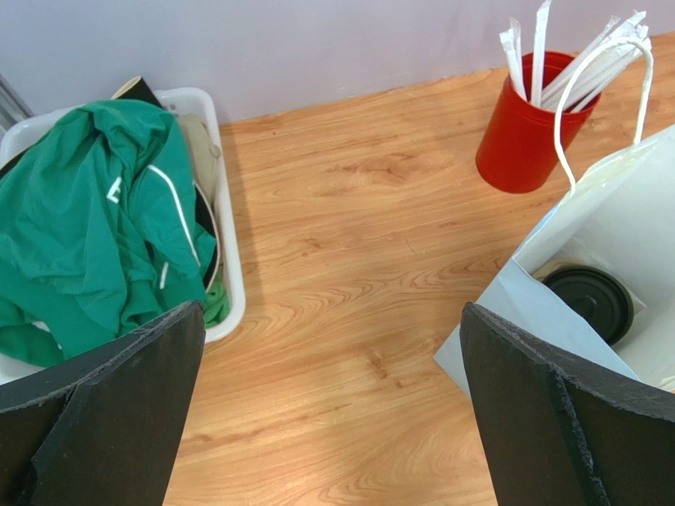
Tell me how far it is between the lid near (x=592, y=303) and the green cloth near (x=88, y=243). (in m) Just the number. 0.485
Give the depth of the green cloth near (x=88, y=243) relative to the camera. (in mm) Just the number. 410
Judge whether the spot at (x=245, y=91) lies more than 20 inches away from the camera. yes
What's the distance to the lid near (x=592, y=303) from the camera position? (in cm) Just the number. 45.2
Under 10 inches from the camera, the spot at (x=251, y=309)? no
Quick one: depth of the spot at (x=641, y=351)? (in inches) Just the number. 16.5
